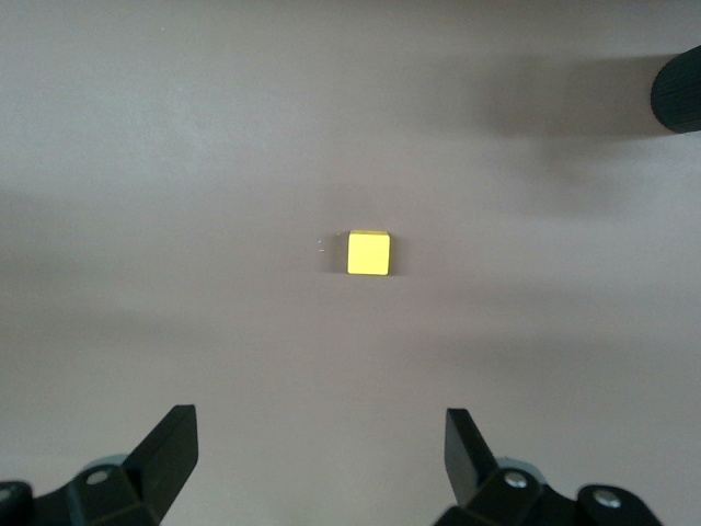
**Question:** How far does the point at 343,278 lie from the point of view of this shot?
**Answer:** About 0.580 m.

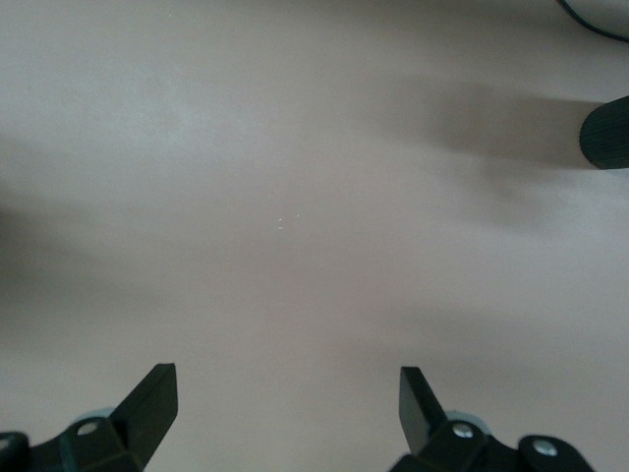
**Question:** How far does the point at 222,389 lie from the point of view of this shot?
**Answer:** About 0.598 m.

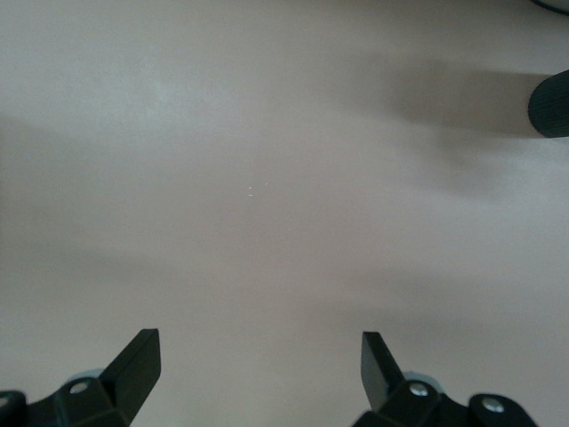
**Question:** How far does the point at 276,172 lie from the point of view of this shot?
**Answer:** About 0.554 m.

